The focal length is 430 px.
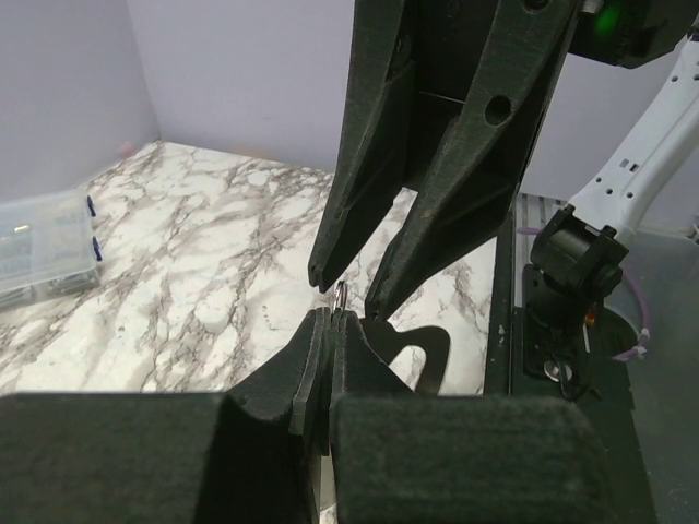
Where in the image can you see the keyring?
(343, 295)

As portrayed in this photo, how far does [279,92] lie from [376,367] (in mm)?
787

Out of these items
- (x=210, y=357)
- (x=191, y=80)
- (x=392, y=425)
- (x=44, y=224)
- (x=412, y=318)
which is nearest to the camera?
(x=392, y=425)

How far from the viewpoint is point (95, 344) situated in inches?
18.97

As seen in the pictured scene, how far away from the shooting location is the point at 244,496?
0.140 ft

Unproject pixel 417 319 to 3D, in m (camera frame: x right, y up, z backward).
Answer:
(0.081, -0.065, -0.535)

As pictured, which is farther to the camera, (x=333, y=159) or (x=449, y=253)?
(x=333, y=159)

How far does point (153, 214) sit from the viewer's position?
0.68 meters

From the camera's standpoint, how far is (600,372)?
48.0 centimetres

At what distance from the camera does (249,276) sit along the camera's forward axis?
580 mm

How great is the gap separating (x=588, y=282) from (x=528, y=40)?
0.37 metres

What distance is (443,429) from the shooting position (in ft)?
0.11

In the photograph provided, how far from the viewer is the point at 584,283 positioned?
0.43 meters

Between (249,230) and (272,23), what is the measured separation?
1.180 ft

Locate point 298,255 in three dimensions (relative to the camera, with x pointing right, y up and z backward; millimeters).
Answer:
(-78, 16, -618)

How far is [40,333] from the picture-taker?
0.49m

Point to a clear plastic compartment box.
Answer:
(38, 245)

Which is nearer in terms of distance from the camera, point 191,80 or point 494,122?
point 494,122

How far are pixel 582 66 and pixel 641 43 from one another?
58.9cm
